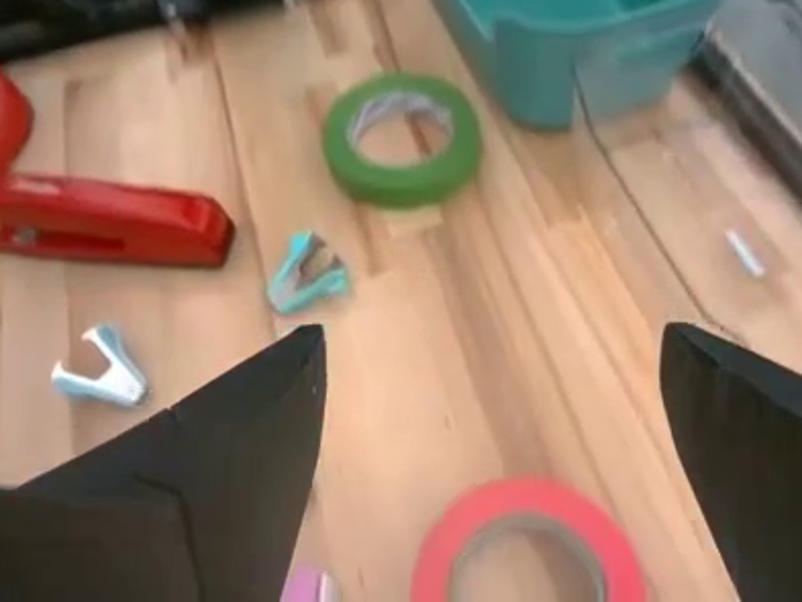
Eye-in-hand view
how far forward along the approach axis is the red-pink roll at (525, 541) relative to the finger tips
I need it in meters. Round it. 0.19
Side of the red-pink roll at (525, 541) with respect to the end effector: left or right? right
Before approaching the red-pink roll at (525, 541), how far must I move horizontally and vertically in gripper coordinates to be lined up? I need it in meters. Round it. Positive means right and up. (0.04, -0.23)
